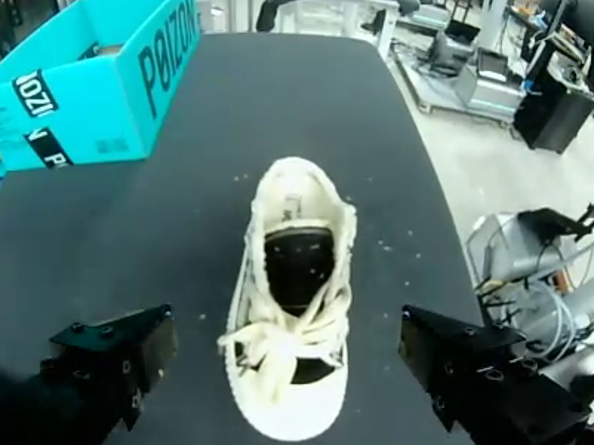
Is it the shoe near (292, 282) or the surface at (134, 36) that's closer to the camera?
shoe near (292, 282)
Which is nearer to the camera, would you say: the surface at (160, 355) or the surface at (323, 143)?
surface at (160, 355)
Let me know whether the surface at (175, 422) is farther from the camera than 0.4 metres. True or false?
false
